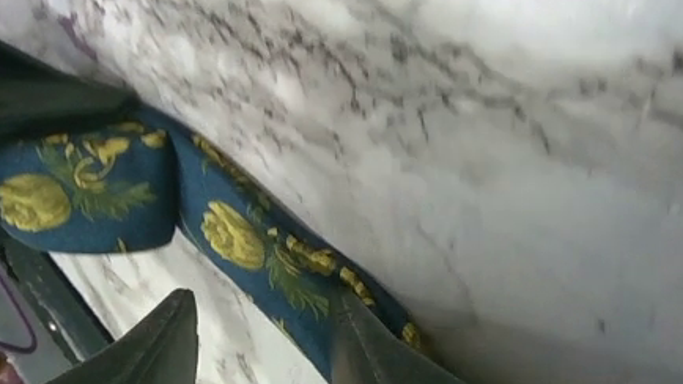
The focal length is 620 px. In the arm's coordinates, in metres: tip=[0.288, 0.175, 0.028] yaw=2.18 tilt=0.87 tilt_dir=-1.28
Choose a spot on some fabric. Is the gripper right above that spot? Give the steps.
Fabric: pixel (114, 188)
Where the gripper would land: (295, 280)
Error right in the picture ≈ -0.059 m
Error up in the picture ≈ 0.006 m
Picture right, in the arm's axes = (cos(yaw), sin(yaw)) = (cos(2.18), sin(2.18)) = (-0.572, 0.820)
Picture up, in the arm's axes = (-sin(yaw), cos(yaw)) = (-0.820, -0.572)
Move = error right × picture right + error up × picture up = -0.059 × (-0.572, 0.820) + 0.006 × (-0.820, -0.572) = (0.029, -0.052) m
Goal = tip + move = (0.288, 0.175) + (0.029, -0.052) = (0.317, 0.123) m
Distance to move = √(0.029² + (-0.052)²) = 0.060 m
Lined up (within 0.02 m)? 0.060 ≥ 0.02, so no
